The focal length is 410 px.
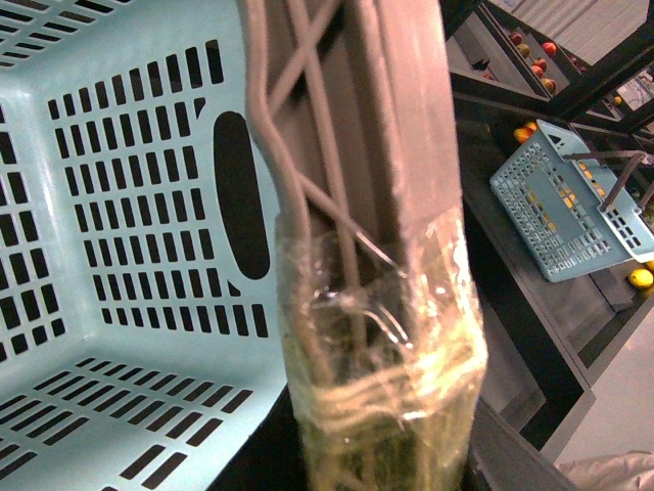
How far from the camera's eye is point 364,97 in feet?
0.204

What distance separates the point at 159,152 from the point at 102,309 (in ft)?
0.443

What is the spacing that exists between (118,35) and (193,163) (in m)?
0.088

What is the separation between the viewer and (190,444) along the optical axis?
211 millimetres

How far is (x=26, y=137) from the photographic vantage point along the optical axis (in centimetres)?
28.4

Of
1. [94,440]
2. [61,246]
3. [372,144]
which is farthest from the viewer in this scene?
[61,246]

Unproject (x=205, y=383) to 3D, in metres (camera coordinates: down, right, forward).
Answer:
(0.083, -0.077, 0.257)

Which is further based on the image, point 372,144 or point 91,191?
point 91,191

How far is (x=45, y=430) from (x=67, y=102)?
21.0cm

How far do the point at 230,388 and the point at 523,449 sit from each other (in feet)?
0.706

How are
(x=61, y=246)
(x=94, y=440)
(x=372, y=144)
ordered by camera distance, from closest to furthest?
(x=372, y=144) < (x=94, y=440) < (x=61, y=246)

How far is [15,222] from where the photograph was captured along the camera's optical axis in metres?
0.279

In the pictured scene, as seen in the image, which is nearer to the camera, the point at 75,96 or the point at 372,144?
the point at 372,144

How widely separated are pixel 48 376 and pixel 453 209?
31.7 cm

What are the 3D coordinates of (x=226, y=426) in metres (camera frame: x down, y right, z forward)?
(0.095, -0.055, 0.220)

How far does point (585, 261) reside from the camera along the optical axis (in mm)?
905

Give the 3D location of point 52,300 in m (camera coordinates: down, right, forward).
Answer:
(0.036, -0.203, 0.298)

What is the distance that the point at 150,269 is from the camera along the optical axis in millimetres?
286

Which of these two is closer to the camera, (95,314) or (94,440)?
(94,440)

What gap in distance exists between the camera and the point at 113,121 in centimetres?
26.8

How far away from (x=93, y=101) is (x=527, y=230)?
3.138 ft

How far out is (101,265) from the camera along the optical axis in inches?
11.87

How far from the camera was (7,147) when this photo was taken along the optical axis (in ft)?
0.913
